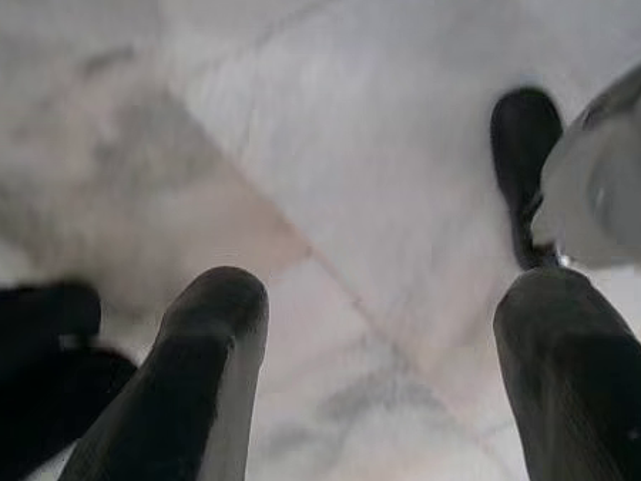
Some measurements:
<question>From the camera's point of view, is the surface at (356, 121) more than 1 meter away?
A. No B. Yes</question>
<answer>A</answer>
